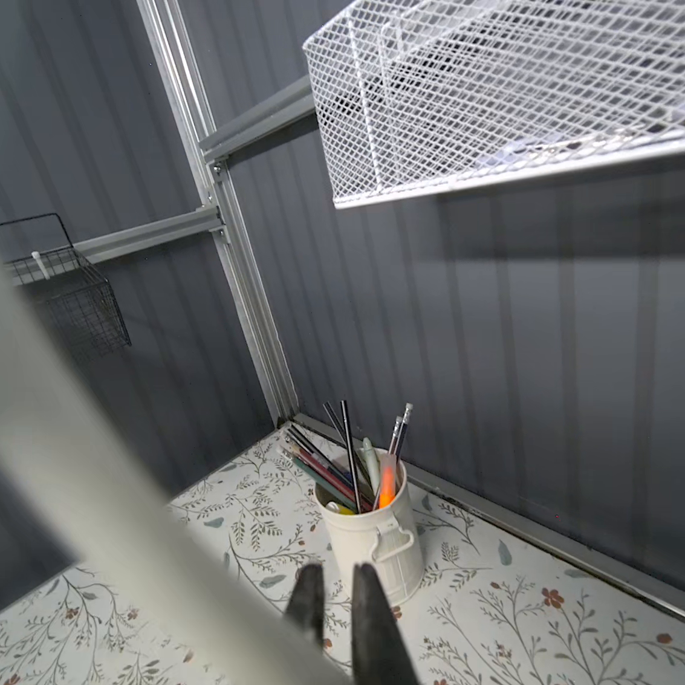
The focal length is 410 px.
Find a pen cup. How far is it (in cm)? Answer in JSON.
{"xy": [375, 537], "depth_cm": 36.1}
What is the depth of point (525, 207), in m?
0.333
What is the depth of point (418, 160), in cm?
25.4
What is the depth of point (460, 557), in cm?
42.6
